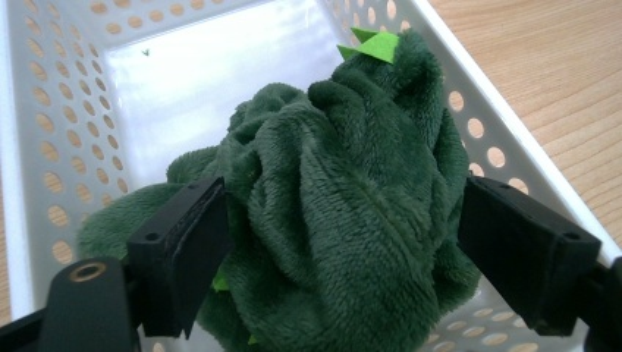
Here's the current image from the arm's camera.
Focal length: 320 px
Question: Which of the two, the point at (588, 236) or the point at (461, 84), is further from the camera? Return JSON.
Answer: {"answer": "point at (461, 84)"}

Question: From where this photo was taken, how far away is the dark green plush cloth at (344, 206), in m? No need to be exact. Return JSON.
Answer: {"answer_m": 0.08}

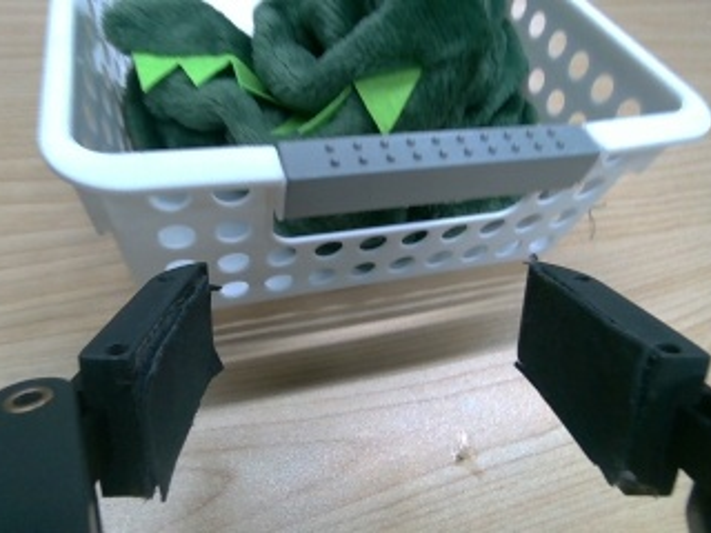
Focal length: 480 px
Question: Which of the two, the white basket at (178, 212) or the point at (443, 98), is further from the camera? Return JSON.
Answer: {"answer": "point at (443, 98)"}

Question: From where this photo was taken, how far away is the point at (236, 325), in m? No need to be exact. Return JSON.
Answer: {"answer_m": 0.16}

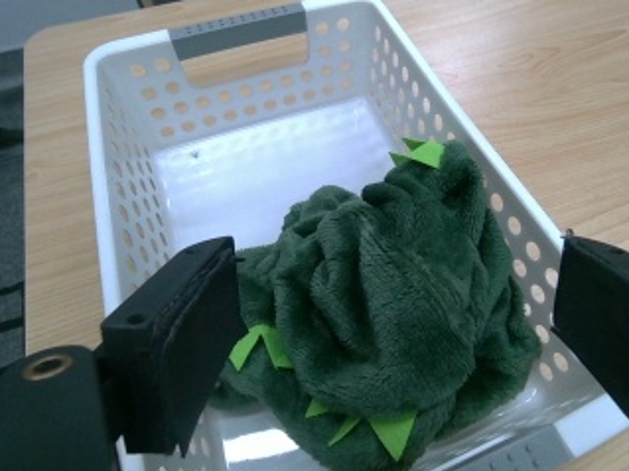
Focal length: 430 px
Question: Which of the two, the point at (294, 365) or the white perforated plastic basket at (133, 146), is further from the camera? Return JSON.
Answer: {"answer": "white perforated plastic basket at (133, 146)"}

Question: From where this photo was taken, how far away is the point at (162, 172), in m? No need to be exact. Return JSON.
Answer: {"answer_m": 0.29}

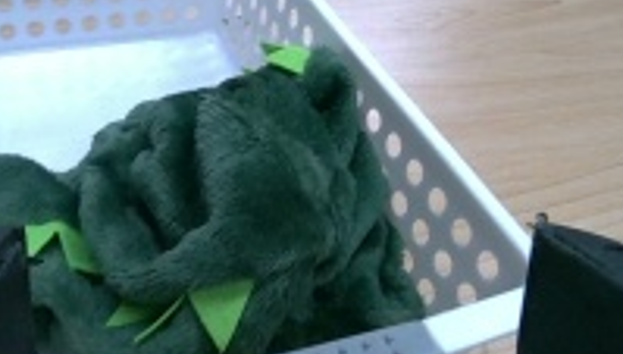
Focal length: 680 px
Question: Which of the two, the dark green plush toy at (226, 205) or the point at (189, 104), is further from the camera? Return JSON.
Answer: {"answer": "point at (189, 104)"}

Question: From where this photo was taken, how far away is the point at (471, 264), in m? No need to be exact. Return JSON.
Answer: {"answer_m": 0.22}

